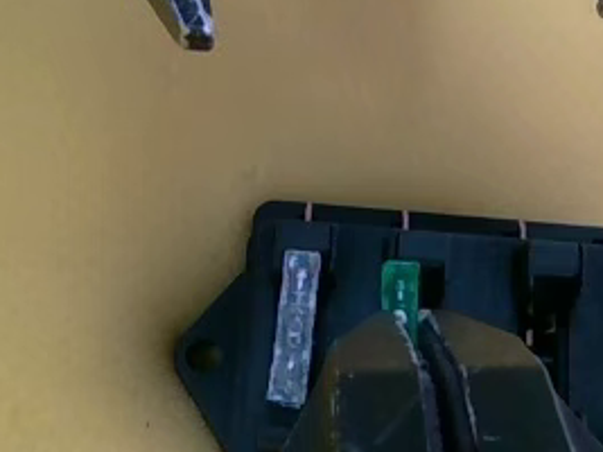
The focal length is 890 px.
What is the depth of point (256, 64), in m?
0.138
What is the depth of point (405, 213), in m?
0.136
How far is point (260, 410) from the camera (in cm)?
12.1
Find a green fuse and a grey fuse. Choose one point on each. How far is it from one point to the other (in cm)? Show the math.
Green fuse: at (400, 290), depth: about 12.1 cm
Grey fuse: at (294, 331), depth: about 12.2 cm
Difference in the image plane: about 1.6 cm
Depth difference = 12.2 - 12.1 = 0.1 cm
Total distance = sqrt(difference in the image plane^2 + depth difference^2) = sqrt(1.6^2 + 0.1^2) = 1.6 cm
